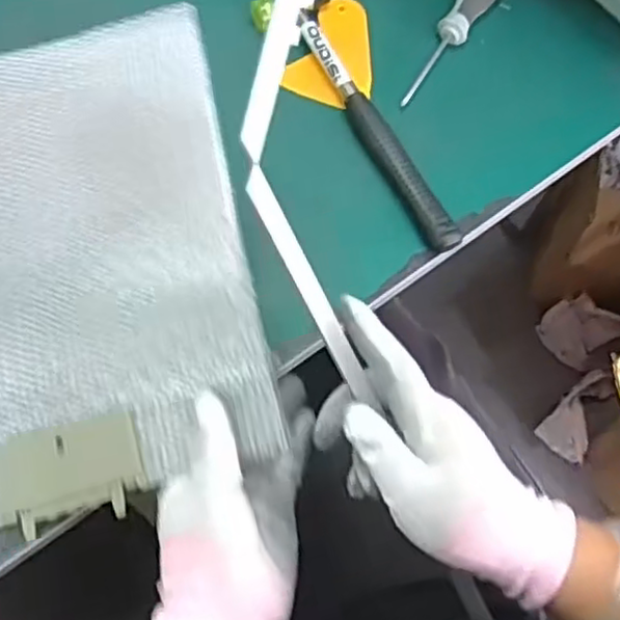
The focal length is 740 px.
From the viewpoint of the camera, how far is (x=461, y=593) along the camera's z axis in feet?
1.514

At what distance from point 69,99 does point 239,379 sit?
248 millimetres

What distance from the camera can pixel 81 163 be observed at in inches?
19.63

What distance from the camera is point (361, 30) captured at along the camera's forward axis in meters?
0.563

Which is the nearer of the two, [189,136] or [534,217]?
[189,136]

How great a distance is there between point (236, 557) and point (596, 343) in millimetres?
988

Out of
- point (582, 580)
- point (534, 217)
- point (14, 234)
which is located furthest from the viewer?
point (534, 217)

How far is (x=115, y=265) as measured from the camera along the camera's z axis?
1.543 ft

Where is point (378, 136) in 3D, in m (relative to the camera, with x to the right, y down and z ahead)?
(0.049, -0.123, 0.518)

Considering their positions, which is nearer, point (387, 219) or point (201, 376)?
point (201, 376)

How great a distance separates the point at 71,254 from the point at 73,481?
14.5cm

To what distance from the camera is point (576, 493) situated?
117.3 centimetres

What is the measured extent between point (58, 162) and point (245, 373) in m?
0.207

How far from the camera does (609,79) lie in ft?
1.908

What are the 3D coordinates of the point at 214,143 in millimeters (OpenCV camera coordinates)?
(-63, -109, 477)

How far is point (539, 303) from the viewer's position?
1.270m

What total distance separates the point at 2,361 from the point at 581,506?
100.5cm

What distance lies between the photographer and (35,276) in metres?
0.474

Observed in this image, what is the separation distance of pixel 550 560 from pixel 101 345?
0.922 feet

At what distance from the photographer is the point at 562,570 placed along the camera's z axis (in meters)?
0.382

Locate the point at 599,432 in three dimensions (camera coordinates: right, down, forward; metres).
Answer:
(0.461, 0.194, 1.193)

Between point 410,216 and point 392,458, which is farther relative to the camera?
point 410,216

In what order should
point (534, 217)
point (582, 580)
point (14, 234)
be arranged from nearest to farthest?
point (582, 580) < point (14, 234) < point (534, 217)
